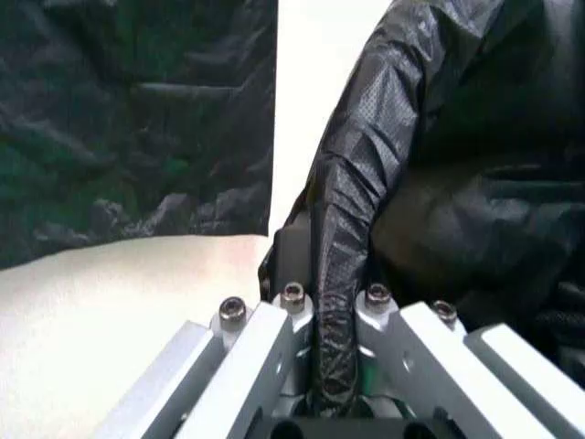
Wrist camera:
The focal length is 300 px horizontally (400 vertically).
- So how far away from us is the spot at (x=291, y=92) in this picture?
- 40.8 cm, roughly.
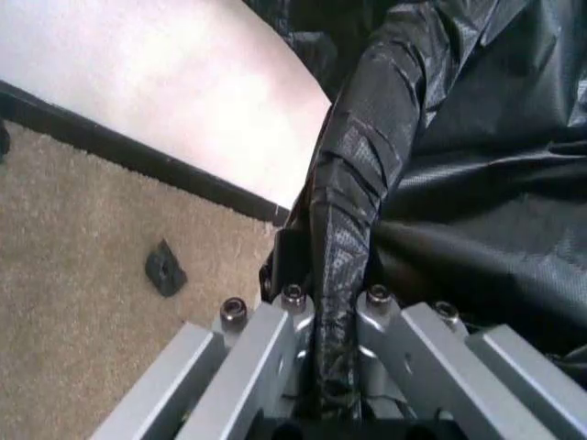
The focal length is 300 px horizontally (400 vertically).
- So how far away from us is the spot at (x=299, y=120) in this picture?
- 44.3 cm, roughly.
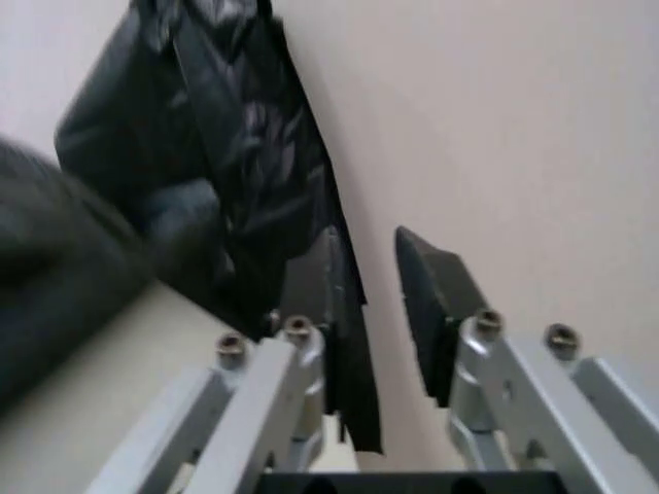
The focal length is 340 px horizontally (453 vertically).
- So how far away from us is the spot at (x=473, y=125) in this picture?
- 31.2 cm, roughly.
